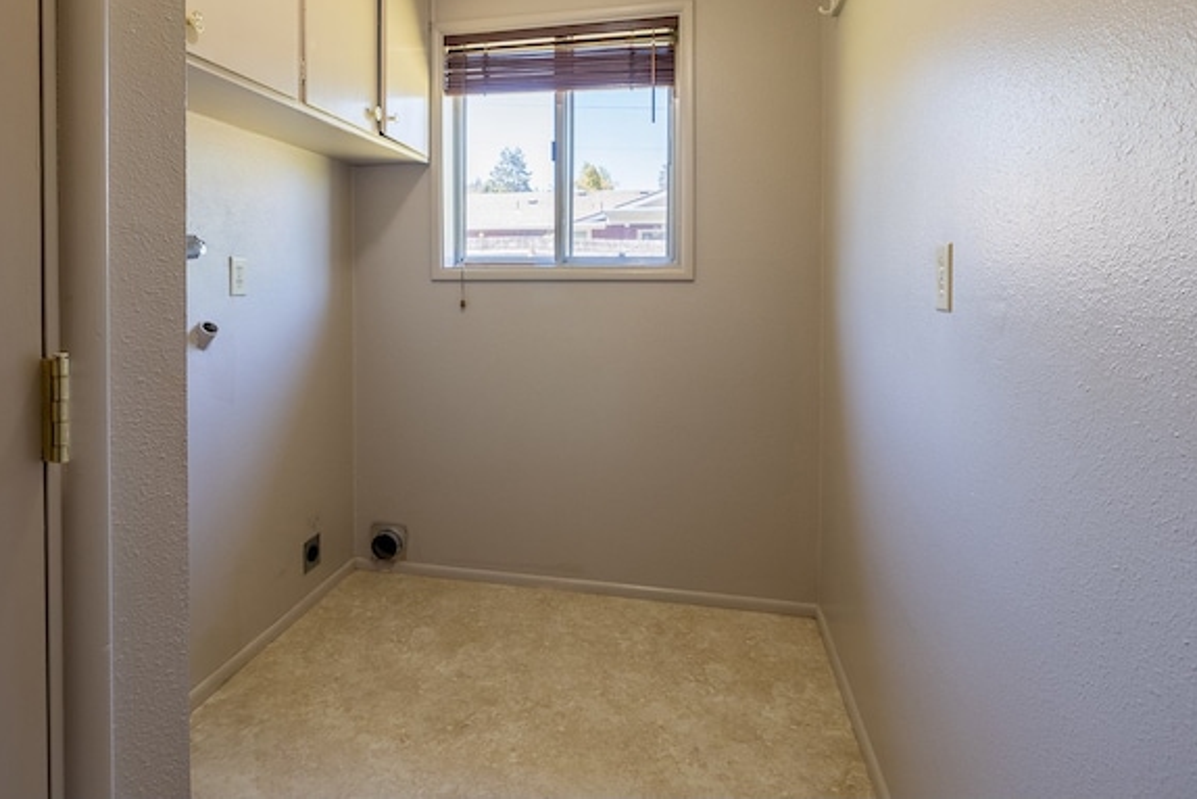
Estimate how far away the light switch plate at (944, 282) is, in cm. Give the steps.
Endpoints: (945, 243), (944, 312)
Real size ≈ 12.3 cm
Apparent size = √((945 - 944)² + (312 - 243)²) = 69 px
Focal length ≈ 640 px
Distance from the camera = focal length · real size / apparent size = 640 · 12.3 / 69 = 114.1 cm
